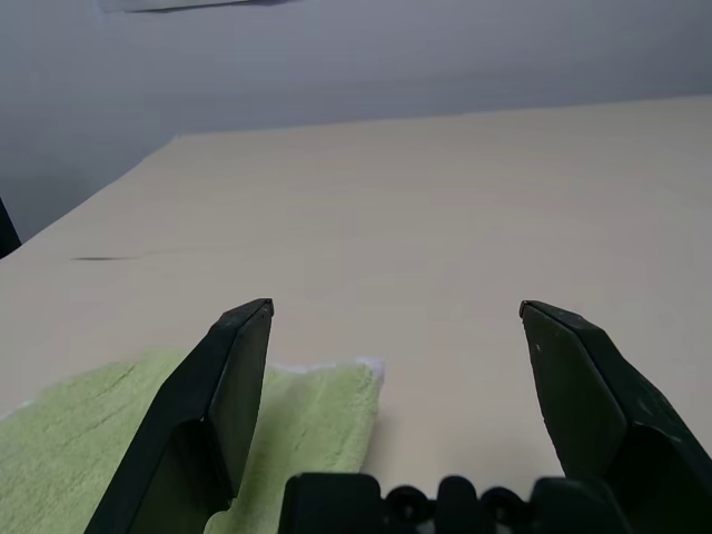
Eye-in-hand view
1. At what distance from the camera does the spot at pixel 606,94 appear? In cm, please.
About 74.5 cm.
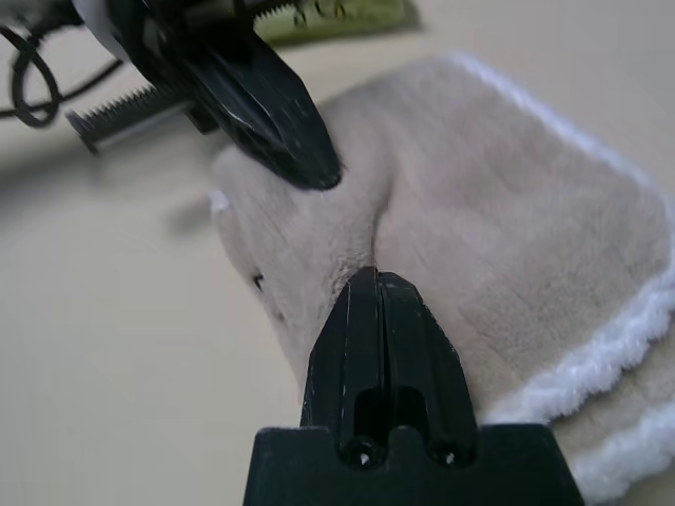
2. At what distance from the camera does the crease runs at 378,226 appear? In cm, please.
About 15.4 cm.
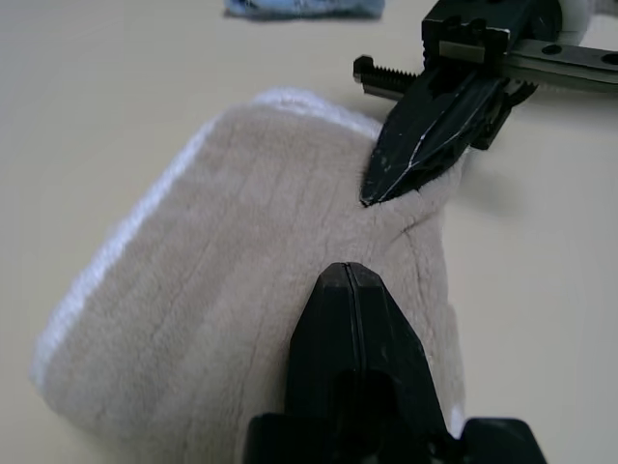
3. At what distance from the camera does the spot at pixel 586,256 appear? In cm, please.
About 17.7 cm.
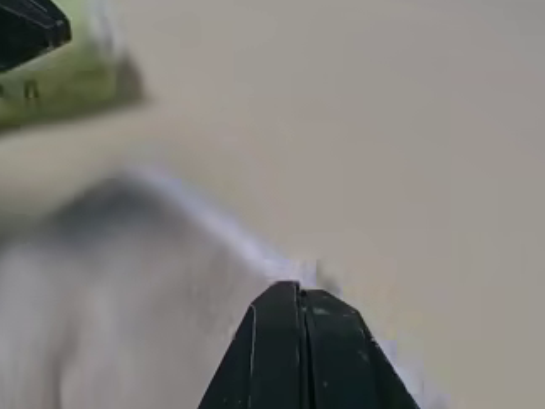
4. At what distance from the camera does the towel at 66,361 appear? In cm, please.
About 21.8 cm.
